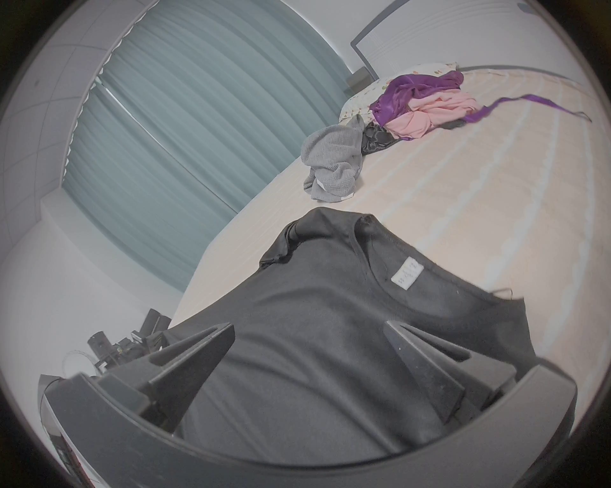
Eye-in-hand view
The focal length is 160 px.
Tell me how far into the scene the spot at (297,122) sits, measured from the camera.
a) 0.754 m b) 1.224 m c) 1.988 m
b
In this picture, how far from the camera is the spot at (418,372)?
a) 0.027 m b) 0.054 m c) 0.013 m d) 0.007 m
b
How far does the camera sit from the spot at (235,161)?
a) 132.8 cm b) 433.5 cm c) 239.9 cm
a
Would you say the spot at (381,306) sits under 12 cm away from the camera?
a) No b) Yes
a
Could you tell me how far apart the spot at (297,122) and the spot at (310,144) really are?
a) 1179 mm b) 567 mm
a
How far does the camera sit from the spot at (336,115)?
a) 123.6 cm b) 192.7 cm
a
